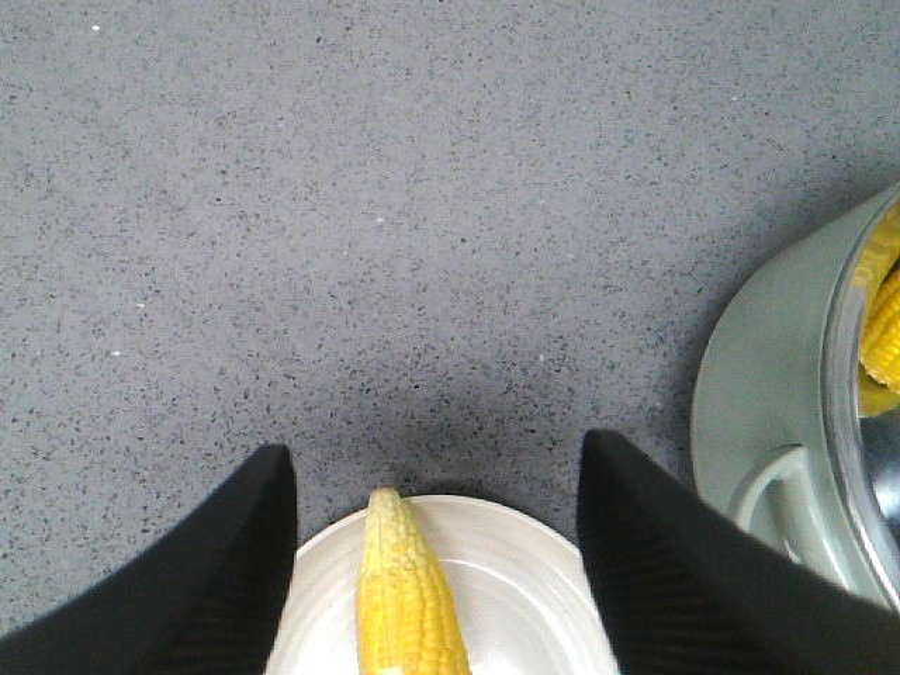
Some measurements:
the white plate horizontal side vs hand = Right.
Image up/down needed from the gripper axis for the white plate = Down.
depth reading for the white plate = 32.9 centimetres.
